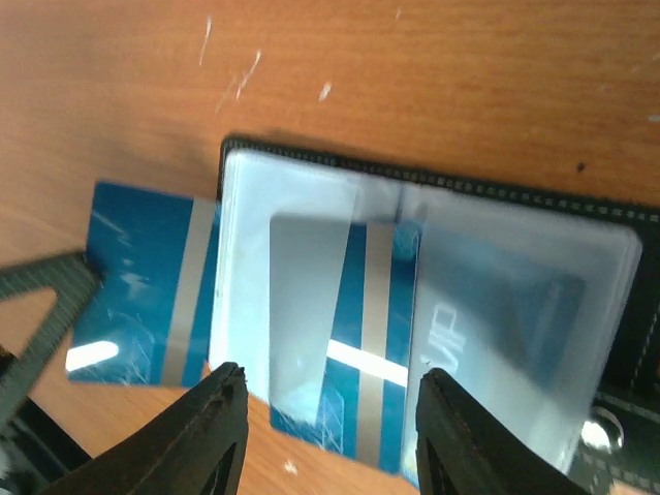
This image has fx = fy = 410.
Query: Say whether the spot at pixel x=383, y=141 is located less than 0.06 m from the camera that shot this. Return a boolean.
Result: false
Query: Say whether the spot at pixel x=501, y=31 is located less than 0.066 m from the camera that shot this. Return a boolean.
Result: false
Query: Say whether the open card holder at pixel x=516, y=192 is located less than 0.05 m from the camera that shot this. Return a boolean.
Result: false
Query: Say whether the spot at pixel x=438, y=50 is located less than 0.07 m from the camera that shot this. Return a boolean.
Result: false
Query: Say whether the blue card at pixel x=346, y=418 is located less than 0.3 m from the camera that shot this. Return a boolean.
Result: true
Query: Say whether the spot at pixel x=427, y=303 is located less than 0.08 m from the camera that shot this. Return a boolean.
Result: false
